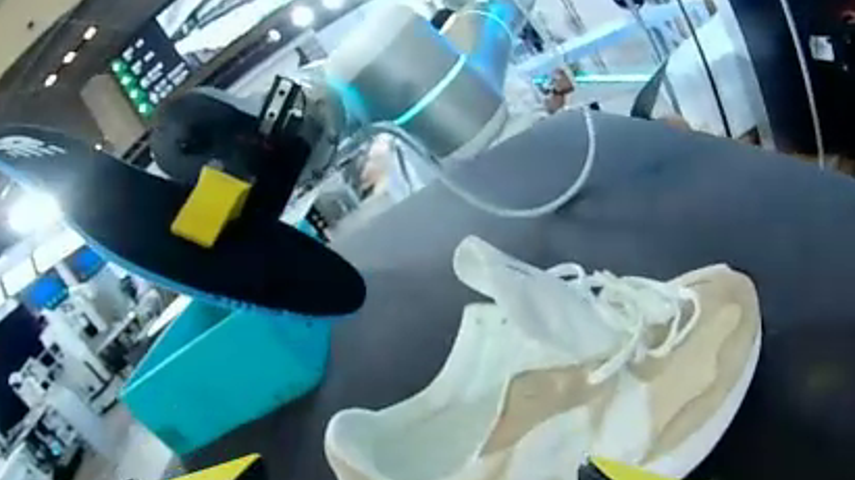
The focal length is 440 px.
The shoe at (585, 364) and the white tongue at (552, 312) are 3 centimeters apart.
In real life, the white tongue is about 9 centimeters long.
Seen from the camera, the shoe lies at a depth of 20 centimeters.
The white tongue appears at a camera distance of 19 centimeters.
